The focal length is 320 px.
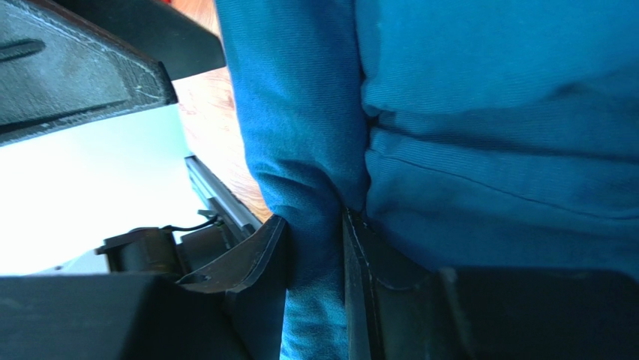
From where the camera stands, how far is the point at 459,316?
32 mm

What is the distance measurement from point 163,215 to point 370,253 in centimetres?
72.6

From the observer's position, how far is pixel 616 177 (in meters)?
0.065

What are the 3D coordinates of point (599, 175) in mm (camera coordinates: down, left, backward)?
(-1, -59, -66)

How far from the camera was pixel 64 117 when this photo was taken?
0.101 meters

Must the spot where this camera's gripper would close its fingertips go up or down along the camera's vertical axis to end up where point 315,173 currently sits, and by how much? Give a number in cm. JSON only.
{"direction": "up", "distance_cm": 1.9}

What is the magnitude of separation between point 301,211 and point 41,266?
30.59 inches

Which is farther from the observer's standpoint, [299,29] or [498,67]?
[299,29]

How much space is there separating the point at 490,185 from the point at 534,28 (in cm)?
3.8

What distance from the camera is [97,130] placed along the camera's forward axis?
0.623 m

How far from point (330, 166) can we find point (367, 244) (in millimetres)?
34

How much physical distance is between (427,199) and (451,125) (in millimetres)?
25

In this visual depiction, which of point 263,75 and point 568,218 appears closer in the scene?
point 568,218

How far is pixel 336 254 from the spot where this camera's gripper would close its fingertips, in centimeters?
2.4

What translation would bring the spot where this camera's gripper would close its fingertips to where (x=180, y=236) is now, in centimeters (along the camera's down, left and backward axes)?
(5.9, 17.7, -27.3)

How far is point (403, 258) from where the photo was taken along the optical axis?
88 millimetres

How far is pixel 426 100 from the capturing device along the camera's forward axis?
9.6cm

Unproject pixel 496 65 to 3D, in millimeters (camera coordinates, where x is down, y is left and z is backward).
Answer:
(-27, -44, -77)

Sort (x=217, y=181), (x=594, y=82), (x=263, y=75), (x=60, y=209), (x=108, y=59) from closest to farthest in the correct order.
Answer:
1. (x=594, y=82)
2. (x=108, y=59)
3. (x=263, y=75)
4. (x=217, y=181)
5. (x=60, y=209)

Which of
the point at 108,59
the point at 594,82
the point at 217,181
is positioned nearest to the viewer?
the point at 594,82

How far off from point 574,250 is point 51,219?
32.01 inches

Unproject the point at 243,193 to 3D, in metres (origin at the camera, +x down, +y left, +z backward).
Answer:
(0.017, 0.079, -0.352)

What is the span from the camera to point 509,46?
0.074 meters

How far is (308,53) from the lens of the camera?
10.5 cm

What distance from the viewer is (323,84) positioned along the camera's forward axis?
4.30 inches

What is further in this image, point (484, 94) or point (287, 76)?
point (287, 76)

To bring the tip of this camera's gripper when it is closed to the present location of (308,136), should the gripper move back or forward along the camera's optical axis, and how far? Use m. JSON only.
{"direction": "back", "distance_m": 0.033}
